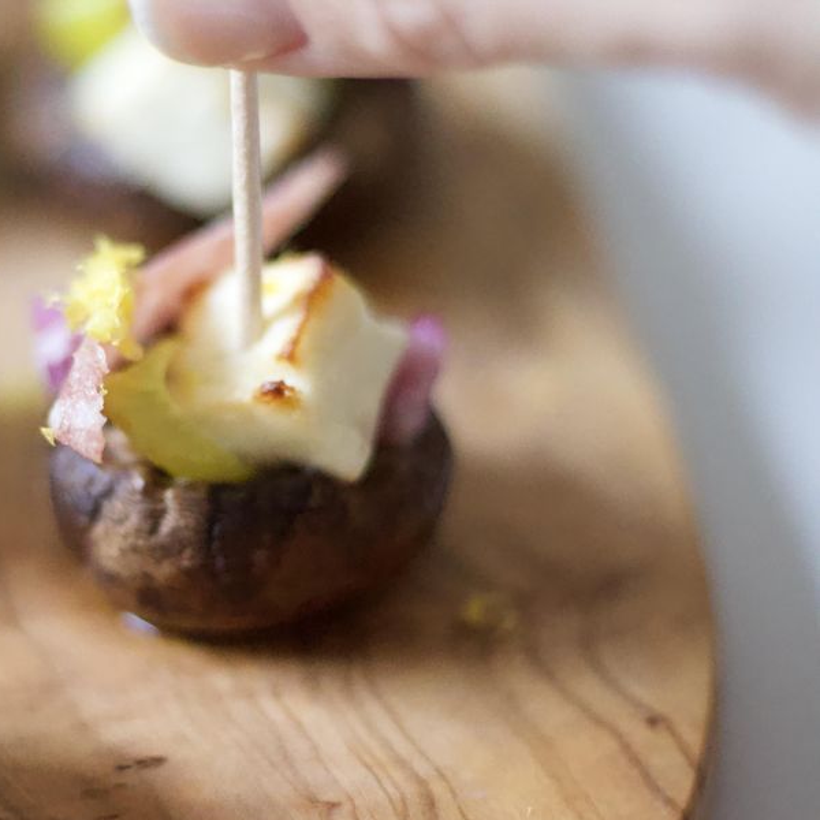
What is the true 3D distance from the thin ham slice at pixel (179, 286) to the point at (192, 380)?
1.4 centimetres
Depth estimate for the point at (192, 380), please.
a. 21.3 centimetres b. 13.9 centimetres
a. 21.3 centimetres
i need the depth for the mushroom cap at pixel (246, 533)
a. 33.3 centimetres b. 21.1 centimetres c. 13.3 centimetres d. 8.4 centimetres
b. 21.1 centimetres
